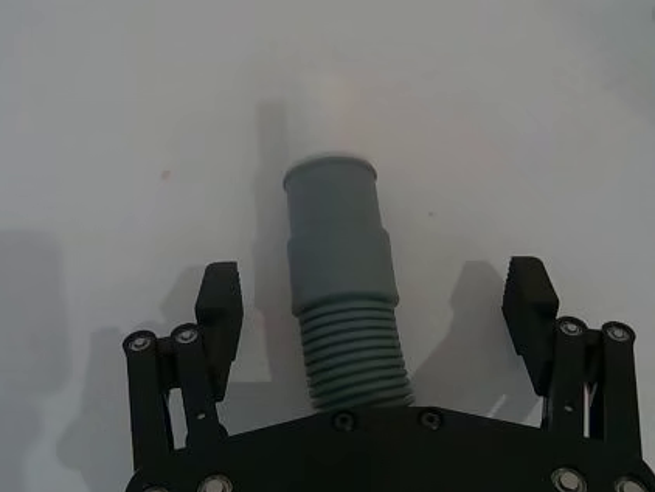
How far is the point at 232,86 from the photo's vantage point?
196mm

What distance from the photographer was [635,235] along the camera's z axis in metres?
0.174

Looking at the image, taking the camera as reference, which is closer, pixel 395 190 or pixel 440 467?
pixel 440 467

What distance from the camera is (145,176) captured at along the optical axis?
0.609 feet

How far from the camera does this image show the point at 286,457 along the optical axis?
0.109 m

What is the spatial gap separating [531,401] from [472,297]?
0.102 feet

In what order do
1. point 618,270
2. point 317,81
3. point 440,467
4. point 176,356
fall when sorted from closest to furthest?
point 440,467 < point 176,356 < point 618,270 < point 317,81

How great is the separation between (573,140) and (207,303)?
12.1cm

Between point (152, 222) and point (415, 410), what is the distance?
0.100 m

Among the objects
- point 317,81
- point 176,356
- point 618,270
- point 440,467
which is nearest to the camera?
point 440,467

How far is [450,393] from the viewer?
16.1 cm

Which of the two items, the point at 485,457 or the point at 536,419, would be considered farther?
the point at 536,419

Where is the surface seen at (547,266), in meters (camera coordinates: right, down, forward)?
(0.063, 0.006, 0.172)

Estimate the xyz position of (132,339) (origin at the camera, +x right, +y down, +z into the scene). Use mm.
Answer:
(-47, 22, 150)

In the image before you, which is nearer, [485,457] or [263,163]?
[485,457]

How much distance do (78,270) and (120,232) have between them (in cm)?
1.6

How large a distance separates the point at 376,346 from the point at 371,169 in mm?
50

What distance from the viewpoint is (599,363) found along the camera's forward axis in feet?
0.461

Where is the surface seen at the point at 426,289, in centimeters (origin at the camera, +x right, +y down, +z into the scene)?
(2.8, 1.2, 17.1)

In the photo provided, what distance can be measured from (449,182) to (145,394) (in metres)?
0.103

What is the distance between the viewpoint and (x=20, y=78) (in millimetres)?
196

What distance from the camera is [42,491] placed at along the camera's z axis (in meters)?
0.156

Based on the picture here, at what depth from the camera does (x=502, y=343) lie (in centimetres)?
16.5
